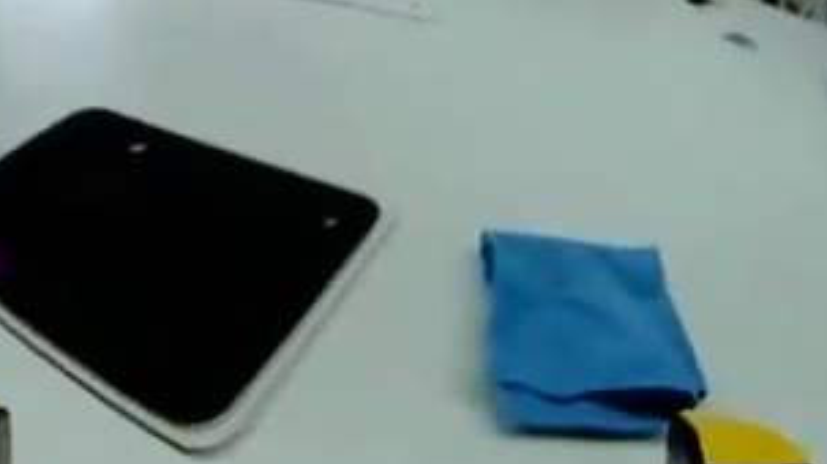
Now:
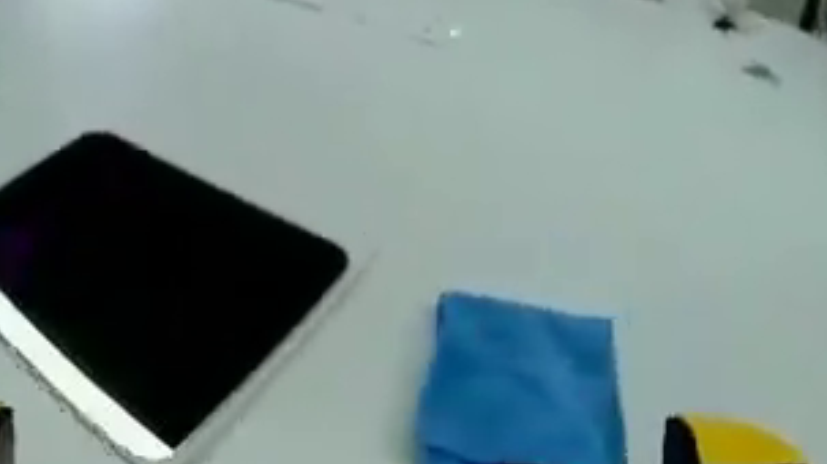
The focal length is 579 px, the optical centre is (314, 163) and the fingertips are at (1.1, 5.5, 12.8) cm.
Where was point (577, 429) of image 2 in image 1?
[651, 351]
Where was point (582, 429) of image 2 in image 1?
[657, 350]
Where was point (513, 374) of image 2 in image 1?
[574, 304]
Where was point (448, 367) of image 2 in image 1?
[509, 302]
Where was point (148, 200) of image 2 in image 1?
[152, 169]
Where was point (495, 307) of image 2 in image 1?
[540, 243]
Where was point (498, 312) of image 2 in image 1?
[544, 247]
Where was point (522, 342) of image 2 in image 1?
[575, 274]
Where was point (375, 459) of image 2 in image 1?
[442, 403]
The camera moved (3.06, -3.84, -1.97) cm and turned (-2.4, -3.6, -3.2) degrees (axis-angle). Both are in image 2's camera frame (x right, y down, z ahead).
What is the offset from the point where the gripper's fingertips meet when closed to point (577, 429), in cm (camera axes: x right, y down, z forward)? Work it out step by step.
In image 1: (651, 351)
Lens distortion: too large to triangulate
Depth by eye ≈ 21.0 cm
Right of the camera ≈ 11.2 cm
Down from the camera ≈ 11.4 cm
From the fingertips = (right, down, depth) − fingertips = (11.2, 11.4, 21.0) − (1.1, 5.5, 12.8) = (10.1, 5.9, 8.2) cm
Between the fingers? no
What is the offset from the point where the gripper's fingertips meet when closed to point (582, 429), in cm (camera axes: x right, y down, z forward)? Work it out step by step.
In image 1: (657, 350)
Lens distortion: too large to triangulate
Depth by eye ≈ 20.9 cm
Right of the camera ≈ 11.4 cm
Down from the camera ≈ 11.4 cm
From the fingertips = (right, down, depth) − fingertips = (11.4, 11.4, 20.9) − (1.1, 5.5, 12.8) = (10.3, 5.9, 8.1) cm
Between the fingers? no
